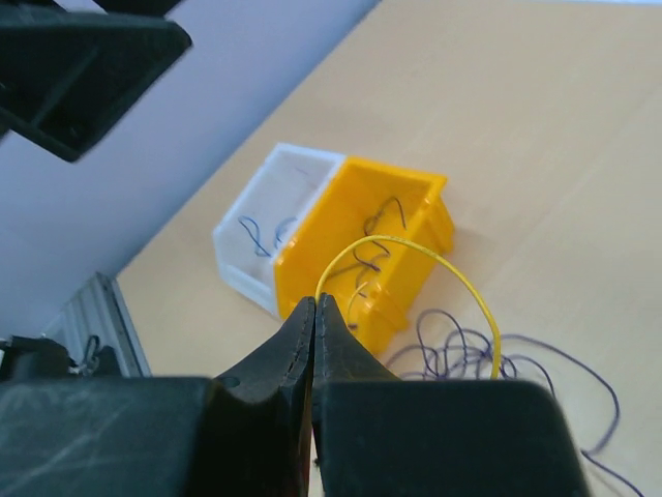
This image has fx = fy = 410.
Q: Let me know whether pixel (507, 63) is farther from the camera than 25 in.
[A] No
[B] Yes
A: [A] No
Q: Estimate the distance between the camera and pixel (267, 317).
[A] 18.8 in
[B] 13.2 in
A: [A] 18.8 in
Q: Checking: how far is pixel (267, 317) from pixel (642, 189)?
[A] 7.4 in
[B] 1.8 in
[C] 3.6 in
[D] 15.2 in
A: [D] 15.2 in
Q: Which has the larger distance to the camera, pixel (642, 189) or pixel (139, 275)?
[A] pixel (642, 189)
[B] pixel (139, 275)
A: [B] pixel (139, 275)
Q: the depth at pixel (362, 48)?
[A] 26.7 in
[B] 15.3 in
[C] 8.8 in
[D] 46.6 in
A: [A] 26.7 in
Q: What's the distance to pixel (350, 119) from the camera position?
[A] 16.6 in
[B] 23.3 in
[C] 11.8 in
A: [B] 23.3 in
Q: How far is pixel (638, 257) to pixel (507, 63)?
[A] 11.6 in
[B] 2.5 in
[C] 5.4 in
A: [A] 11.6 in
Q: How far away does pixel (638, 257) sit from the point where this was shot?
[A] 12.5 in
[B] 43.5 in
[C] 28.7 in
[D] 18.9 in
A: [A] 12.5 in
